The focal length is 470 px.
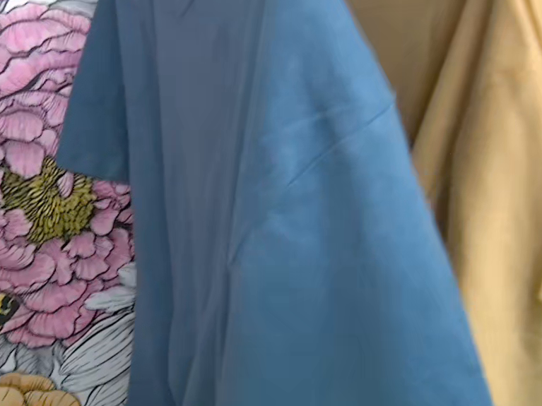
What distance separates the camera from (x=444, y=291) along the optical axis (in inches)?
6.14

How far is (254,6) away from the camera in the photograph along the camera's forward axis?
6.26 inches

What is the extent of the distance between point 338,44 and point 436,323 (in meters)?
0.088

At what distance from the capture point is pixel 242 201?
0.161 m

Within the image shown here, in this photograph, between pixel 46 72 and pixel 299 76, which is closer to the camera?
pixel 299 76

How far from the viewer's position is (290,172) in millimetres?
151

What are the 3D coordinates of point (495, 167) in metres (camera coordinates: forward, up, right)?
(0.189, 0.013, 0.087)

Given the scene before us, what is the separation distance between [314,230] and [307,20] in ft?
0.199

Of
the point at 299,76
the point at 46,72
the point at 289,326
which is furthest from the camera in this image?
the point at 46,72

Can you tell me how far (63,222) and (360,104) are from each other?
0.469 meters

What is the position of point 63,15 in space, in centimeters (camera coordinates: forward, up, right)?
(47.3, 17.8, -21.1)

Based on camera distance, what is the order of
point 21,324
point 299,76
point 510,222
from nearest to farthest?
point 299,76, point 510,222, point 21,324

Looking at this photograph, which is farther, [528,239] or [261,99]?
[528,239]

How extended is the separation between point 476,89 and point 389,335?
99 mm

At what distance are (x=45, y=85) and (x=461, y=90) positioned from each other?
16.82 inches

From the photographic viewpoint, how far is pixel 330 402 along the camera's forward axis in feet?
0.571

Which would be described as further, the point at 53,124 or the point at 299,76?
the point at 53,124

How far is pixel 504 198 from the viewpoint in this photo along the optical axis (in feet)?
0.628

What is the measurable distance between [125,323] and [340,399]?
486 mm

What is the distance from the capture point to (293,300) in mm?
166

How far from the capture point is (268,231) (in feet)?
0.521

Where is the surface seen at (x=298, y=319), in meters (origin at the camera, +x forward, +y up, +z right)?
(0.168, -0.038, 0.009)

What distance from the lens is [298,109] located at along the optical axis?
146mm
